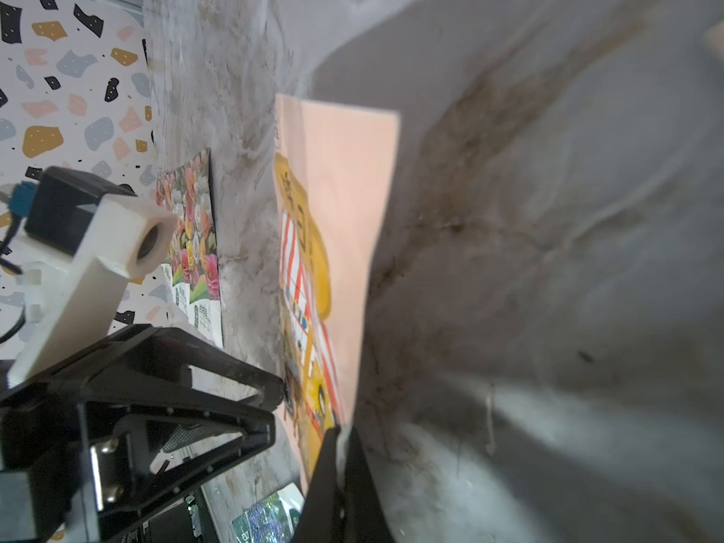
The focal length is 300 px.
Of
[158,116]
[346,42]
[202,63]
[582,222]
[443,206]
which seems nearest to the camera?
[582,222]

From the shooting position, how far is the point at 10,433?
9.5cm

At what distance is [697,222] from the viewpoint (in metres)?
0.055

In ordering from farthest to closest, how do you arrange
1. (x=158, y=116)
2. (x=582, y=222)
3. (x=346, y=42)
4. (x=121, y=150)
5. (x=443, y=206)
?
(x=121, y=150), (x=158, y=116), (x=346, y=42), (x=443, y=206), (x=582, y=222)

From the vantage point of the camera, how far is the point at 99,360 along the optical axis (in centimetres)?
12.6

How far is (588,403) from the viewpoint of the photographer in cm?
6.9

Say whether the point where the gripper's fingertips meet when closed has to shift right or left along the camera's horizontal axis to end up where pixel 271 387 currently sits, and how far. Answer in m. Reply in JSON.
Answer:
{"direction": "left", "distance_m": 0.046}

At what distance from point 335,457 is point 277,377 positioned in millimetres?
105

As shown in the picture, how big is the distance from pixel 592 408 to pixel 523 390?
0.044 feet

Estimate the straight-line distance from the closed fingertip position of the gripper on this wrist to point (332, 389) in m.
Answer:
0.022

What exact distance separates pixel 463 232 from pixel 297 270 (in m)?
0.082

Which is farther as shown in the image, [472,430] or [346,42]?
[346,42]

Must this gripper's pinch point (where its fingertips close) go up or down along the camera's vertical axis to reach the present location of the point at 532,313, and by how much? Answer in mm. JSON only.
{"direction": "up", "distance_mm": 41}

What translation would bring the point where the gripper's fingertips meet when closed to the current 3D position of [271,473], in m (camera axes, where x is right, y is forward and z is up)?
(-0.059, 0.118, -0.084)

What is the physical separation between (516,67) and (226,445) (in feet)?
0.548

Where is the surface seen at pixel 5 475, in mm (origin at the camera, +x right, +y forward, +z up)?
(-121, 95, -65)

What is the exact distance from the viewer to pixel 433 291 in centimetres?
9.6

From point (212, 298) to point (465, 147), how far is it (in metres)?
0.270

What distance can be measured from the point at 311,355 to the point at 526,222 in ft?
0.314

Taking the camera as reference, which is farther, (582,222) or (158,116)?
(158,116)

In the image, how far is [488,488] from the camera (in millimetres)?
88

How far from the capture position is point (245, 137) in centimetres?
19.8

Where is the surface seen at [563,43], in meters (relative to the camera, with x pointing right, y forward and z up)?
(0.041, 0.066, 0.044)

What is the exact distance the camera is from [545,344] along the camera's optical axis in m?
0.074

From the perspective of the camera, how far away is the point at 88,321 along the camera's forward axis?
134 mm

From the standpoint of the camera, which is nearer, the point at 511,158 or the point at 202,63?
the point at 511,158

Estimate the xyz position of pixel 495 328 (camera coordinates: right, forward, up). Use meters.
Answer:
(0.034, 0.082, -0.014)
